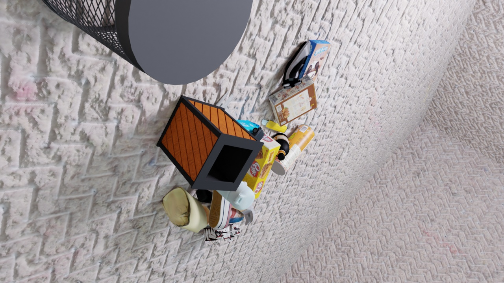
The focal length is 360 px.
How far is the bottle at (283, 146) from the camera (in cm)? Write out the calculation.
Edges: (277, 132), (284, 159)
True span ~ 9.1 cm
Span in pixels = sqrt((284 - 277)**2 + (159 - 132)**2) = 28 px
Distance from the camera = focal length * true span / span in pixels = 360 * 9.1 / 28 = 117.0 cm
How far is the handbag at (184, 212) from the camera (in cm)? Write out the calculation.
Edges: (166, 193), (202, 229)
True span ~ 14.5 cm
Span in pixels = sqrt((202 - 166)**2 + (229 - 193)**2) = 51 px
Distance from the camera = focal length * true span / span in pixels = 360 * 14.5 / 51 = 102.4 cm
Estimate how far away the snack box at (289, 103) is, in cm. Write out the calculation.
Edges: (273, 112), (314, 89)
True span ~ 15.4 cm
Span in pixels = sqrt((314 - 273)**2 + (112 - 89)**2) = 47 px
Distance from the camera = focal length * true span / span in pixels = 360 * 15.4 / 47 = 118.0 cm
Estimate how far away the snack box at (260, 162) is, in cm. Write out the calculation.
Edges: (279, 143), (254, 198)
True span ~ 19.7 cm
Span in pixels = sqrt((279 - 254)**2 + (198 - 143)**2) = 60 px
Distance from the camera = focal length * true span / span in pixels = 360 * 19.7 / 60 = 118.2 cm
